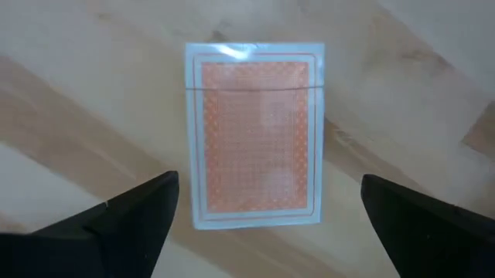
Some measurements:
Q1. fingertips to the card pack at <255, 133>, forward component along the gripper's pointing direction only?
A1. The card pack at <255, 133> is 0.8 in ahead.

